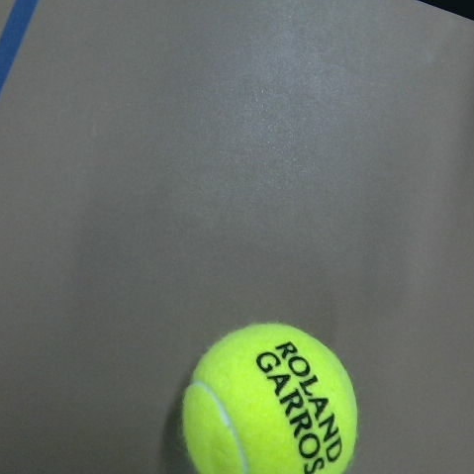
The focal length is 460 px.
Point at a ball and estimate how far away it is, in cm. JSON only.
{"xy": [269, 404], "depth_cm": 15.1}
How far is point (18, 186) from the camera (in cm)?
20.5
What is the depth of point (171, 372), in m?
0.206
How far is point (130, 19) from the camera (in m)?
0.222
